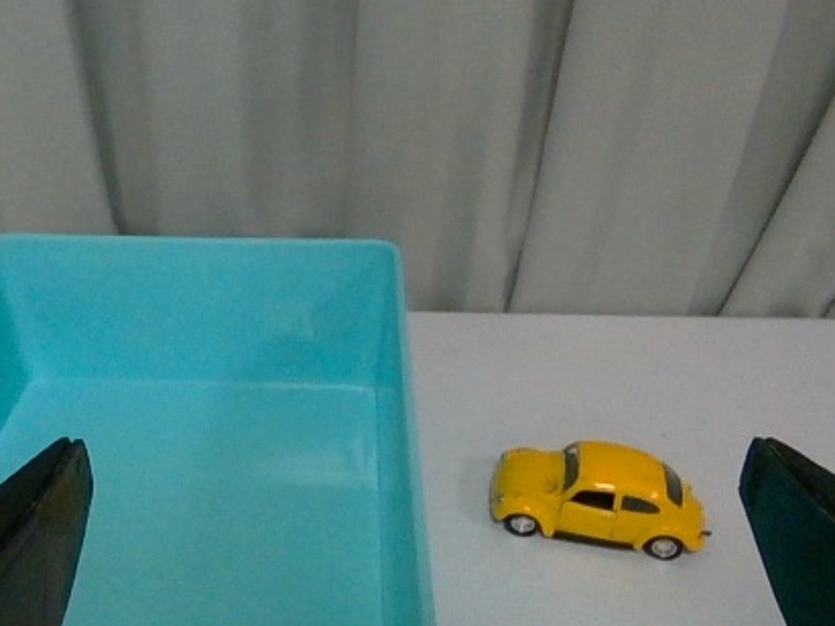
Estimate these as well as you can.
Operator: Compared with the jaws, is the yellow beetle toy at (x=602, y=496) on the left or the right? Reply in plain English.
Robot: Relative to the gripper, the yellow beetle toy at (x=602, y=496) is on the right.
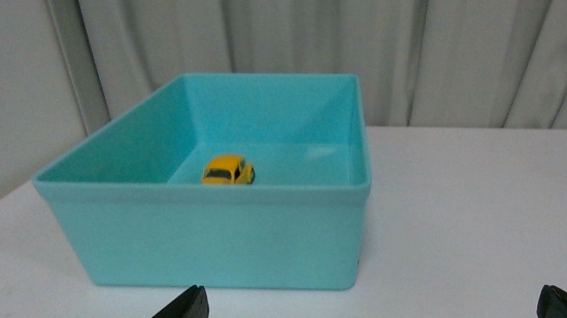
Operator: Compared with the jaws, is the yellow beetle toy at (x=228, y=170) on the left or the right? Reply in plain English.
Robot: Relative to the gripper, the yellow beetle toy at (x=228, y=170) is on the left.
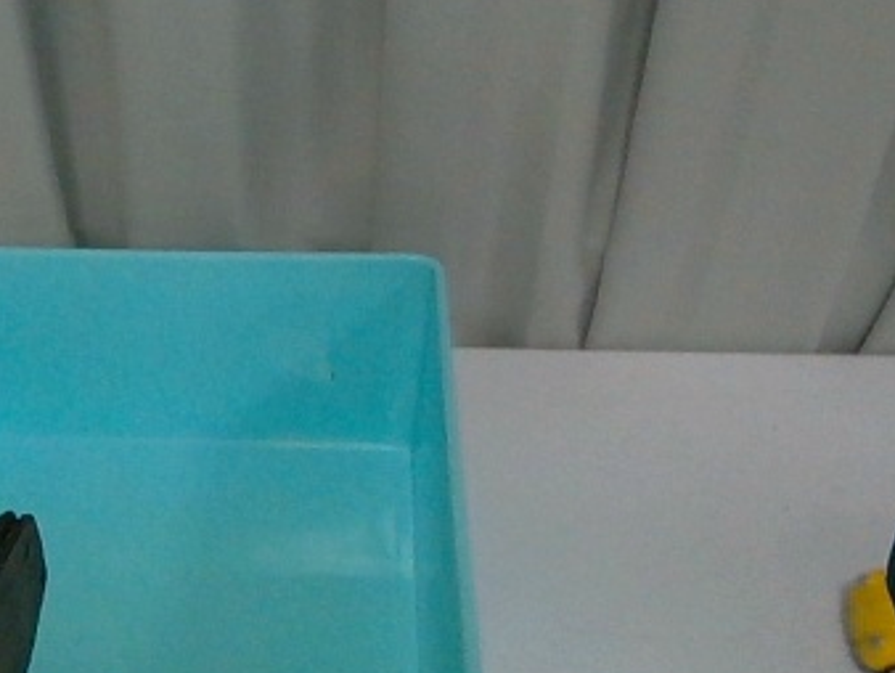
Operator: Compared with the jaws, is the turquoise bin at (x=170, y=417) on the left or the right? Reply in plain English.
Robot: Relative to the gripper, the turquoise bin at (x=170, y=417) is on the left.
